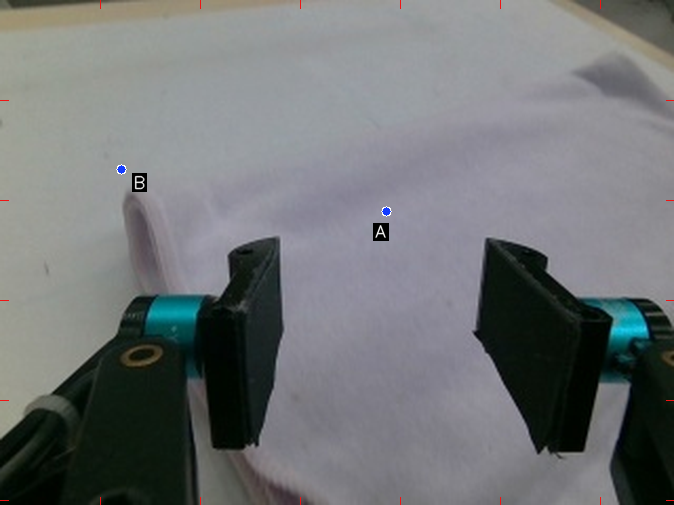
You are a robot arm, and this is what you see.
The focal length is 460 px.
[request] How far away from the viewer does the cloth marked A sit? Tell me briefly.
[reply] Roughly 229mm from the viewpoint.
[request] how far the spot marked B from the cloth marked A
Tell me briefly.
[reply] I get 130mm.
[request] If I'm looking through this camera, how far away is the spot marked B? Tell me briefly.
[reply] 216mm, roughly.
